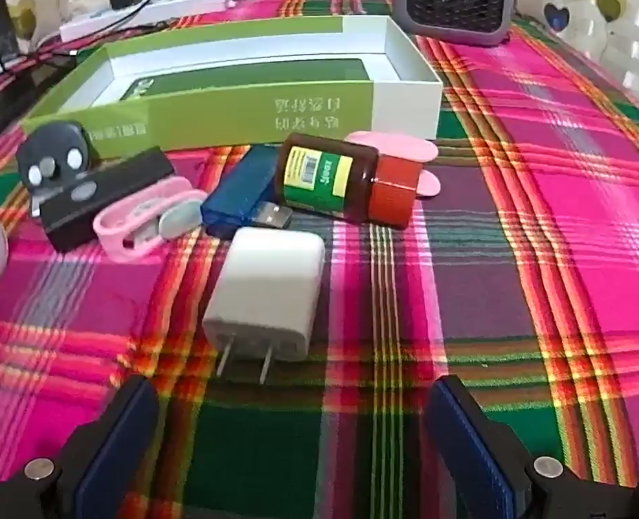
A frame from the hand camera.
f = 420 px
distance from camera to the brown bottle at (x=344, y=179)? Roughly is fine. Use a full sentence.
In camera coordinates, the brown bottle at (x=344, y=179) has a depth of 16 cm.
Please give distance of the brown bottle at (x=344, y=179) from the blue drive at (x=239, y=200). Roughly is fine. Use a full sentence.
The estimated distance from the blue drive at (x=239, y=200) to the brown bottle at (x=344, y=179) is 4 cm.
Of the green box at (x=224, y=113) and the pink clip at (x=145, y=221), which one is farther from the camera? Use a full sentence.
Of the pink clip at (x=145, y=221) and the green box at (x=224, y=113), the camera is farther from the green box.
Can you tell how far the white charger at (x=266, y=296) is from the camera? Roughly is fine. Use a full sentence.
Along the camera's viewing axis, the white charger at (x=266, y=296) is 13 cm out.
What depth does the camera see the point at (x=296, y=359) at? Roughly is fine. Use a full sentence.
The point at (x=296, y=359) appears at a camera distance of 13 cm.
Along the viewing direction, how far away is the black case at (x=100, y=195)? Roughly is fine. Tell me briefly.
The black case at (x=100, y=195) sits 16 cm from the camera.
